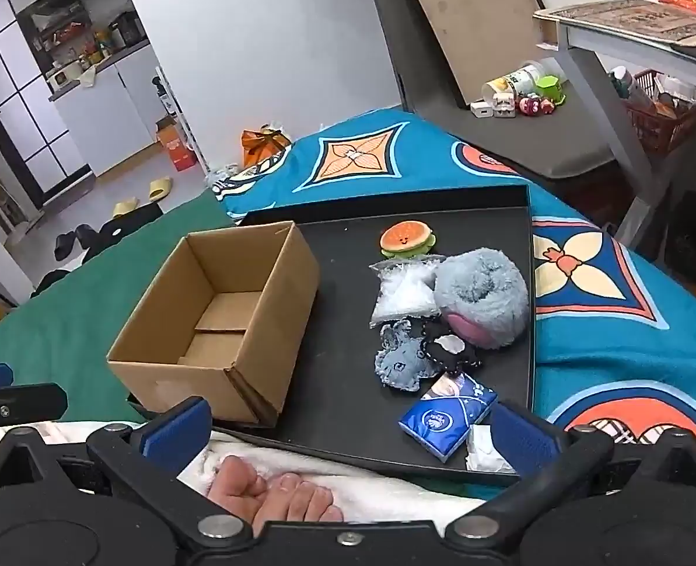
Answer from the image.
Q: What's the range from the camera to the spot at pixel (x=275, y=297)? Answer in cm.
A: 39.8 cm
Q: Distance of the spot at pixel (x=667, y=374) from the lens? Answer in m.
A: 0.304 m
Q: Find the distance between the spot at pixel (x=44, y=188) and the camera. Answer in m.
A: 2.891 m
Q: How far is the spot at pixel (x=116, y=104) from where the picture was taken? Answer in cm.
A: 239.2 cm
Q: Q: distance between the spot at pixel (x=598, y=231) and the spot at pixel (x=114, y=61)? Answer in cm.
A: 289.4 cm
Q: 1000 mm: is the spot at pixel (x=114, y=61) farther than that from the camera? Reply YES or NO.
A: YES
